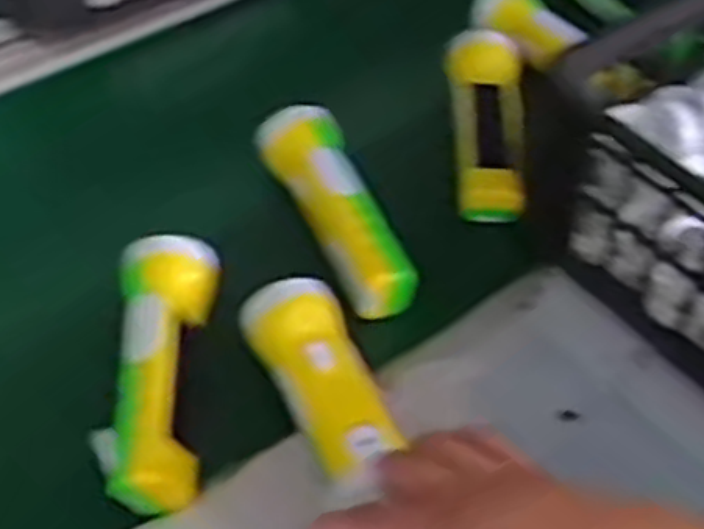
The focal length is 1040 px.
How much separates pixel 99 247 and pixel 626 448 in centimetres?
62.7

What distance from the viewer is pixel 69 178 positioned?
1013mm

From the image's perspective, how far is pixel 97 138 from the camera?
98.5cm

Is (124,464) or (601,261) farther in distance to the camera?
(601,261)

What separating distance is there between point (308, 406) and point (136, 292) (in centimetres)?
12.7

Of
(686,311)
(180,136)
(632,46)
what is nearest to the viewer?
(686,311)

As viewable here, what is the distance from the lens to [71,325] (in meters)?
1.09

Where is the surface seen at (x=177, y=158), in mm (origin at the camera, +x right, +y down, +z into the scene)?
(-164, -100, 990)

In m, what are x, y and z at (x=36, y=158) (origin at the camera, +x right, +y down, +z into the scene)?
(-0.297, -0.101, 1.000)

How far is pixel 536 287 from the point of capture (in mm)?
672

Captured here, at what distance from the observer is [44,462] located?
114.3 cm

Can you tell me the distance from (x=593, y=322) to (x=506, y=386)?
0.08 meters

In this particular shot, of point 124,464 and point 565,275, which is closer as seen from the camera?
point 124,464

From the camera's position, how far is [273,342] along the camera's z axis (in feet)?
1.98

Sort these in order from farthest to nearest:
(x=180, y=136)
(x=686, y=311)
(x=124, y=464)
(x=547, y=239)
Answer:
1. (x=180, y=136)
2. (x=547, y=239)
3. (x=686, y=311)
4. (x=124, y=464)

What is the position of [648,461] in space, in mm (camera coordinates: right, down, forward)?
(173, 115, 595)

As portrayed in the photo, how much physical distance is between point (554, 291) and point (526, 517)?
24.9cm

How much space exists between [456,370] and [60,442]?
0.64 m

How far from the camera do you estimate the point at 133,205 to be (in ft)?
3.37

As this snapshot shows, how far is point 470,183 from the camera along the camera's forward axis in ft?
2.34

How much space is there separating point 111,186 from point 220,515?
0.53 m

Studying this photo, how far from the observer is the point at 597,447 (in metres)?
0.60

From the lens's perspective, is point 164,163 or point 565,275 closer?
point 565,275
